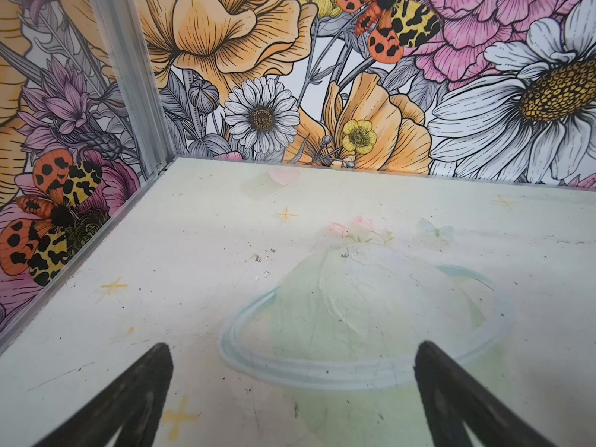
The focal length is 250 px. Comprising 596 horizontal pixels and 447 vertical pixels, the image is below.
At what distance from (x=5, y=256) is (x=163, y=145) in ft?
0.87

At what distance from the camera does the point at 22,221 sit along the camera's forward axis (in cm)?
25.9

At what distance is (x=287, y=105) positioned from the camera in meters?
0.41

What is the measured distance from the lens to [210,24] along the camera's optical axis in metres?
0.35

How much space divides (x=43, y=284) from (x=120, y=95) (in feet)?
0.87

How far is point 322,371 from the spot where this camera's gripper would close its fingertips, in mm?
121

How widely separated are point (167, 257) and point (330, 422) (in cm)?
21.2

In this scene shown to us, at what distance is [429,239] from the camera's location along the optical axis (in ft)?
1.03

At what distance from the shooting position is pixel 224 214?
329 millimetres

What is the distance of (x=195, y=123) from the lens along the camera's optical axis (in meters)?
0.44

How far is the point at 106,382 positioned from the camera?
0.18 m

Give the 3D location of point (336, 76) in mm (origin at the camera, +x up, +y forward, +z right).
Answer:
(211, 378, 59)

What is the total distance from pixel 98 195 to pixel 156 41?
232 millimetres

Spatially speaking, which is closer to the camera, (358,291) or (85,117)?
(358,291)

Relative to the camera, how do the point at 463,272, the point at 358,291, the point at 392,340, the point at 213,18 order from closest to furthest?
the point at 392,340, the point at 358,291, the point at 463,272, the point at 213,18

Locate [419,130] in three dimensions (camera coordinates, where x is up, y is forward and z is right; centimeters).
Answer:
(14.6, 41.6, 20.2)

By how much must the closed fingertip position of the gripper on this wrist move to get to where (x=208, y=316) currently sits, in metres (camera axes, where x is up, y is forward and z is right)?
(-0.030, 0.131, -0.078)

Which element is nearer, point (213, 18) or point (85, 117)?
point (85, 117)

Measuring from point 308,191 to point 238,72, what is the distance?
207mm

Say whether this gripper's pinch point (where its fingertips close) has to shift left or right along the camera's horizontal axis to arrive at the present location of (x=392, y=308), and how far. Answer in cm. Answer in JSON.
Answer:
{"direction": "right", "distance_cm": 9.2}

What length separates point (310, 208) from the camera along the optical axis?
34.6 centimetres

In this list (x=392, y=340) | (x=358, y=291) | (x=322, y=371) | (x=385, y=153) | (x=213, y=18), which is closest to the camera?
(x=322, y=371)

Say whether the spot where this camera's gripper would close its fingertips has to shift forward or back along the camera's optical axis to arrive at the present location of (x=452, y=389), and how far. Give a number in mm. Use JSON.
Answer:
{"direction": "back", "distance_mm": 17}

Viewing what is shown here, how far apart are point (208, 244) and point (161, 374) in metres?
0.21

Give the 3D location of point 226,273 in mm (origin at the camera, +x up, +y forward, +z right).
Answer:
(-48, 262, -75)

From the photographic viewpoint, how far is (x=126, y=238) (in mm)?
289
